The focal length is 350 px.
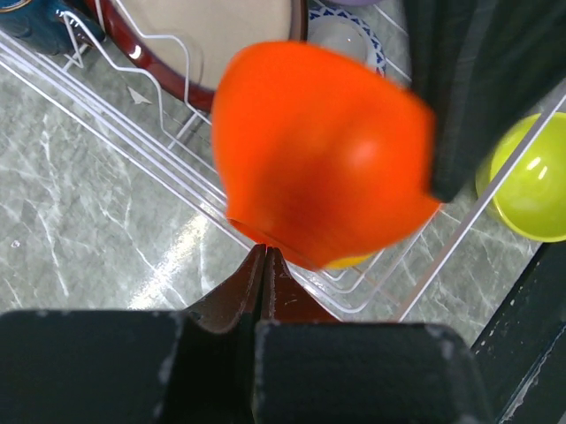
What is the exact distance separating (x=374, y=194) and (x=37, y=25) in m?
0.275

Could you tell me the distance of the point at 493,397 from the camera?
1.172ft

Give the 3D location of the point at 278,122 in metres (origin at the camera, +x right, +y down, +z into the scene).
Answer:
(-0.001, -0.032, 0.119)

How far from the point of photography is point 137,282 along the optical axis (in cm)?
32.8

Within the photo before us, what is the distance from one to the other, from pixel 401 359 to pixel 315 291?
31.7 cm

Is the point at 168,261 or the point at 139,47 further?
the point at 168,261

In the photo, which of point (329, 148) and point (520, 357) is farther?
point (520, 357)

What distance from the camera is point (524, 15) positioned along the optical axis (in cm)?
10.2

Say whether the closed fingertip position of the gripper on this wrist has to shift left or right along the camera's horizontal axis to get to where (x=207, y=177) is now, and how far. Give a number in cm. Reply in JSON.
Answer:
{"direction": "left", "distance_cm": 6.5}

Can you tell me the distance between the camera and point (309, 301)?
3.42 inches

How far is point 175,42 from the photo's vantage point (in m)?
0.257

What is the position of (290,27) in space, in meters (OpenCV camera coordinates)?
(0.005, -0.102, 0.189)

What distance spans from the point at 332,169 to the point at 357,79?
29 mm

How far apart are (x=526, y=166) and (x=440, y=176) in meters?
0.284

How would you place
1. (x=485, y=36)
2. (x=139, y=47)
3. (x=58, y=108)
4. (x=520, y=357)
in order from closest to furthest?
(x=485, y=36)
(x=139, y=47)
(x=58, y=108)
(x=520, y=357)

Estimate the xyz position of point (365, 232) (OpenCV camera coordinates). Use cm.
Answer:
(3.0, 0.7, 12.4)

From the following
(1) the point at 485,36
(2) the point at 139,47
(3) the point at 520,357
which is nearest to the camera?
(1) the point at 485,36

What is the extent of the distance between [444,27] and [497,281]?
0.335 meters

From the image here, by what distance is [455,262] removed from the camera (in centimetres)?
35.2

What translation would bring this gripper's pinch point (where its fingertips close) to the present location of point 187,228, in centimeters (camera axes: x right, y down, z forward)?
(-8.3, -0.4, 18.0)

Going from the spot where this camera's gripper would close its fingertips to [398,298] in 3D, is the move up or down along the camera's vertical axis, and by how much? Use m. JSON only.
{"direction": "down", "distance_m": 0.067}

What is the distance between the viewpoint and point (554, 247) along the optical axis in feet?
1.177

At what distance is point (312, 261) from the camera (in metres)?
0.132

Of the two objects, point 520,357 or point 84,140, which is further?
point 520,357

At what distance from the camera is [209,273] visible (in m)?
0.333

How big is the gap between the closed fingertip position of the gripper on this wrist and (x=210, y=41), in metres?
0.168

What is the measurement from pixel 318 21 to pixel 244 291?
0.777ft
